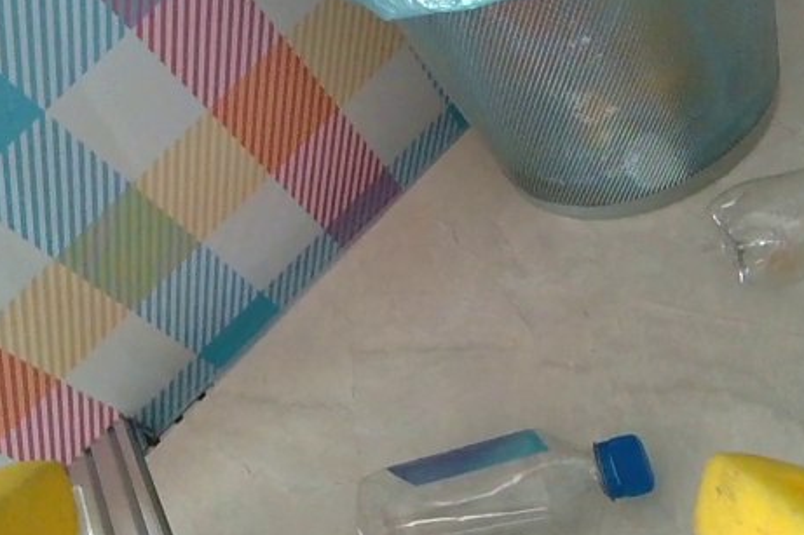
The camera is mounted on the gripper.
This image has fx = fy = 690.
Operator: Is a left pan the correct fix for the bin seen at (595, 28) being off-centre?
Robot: no
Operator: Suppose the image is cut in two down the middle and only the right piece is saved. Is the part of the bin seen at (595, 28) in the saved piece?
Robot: yes
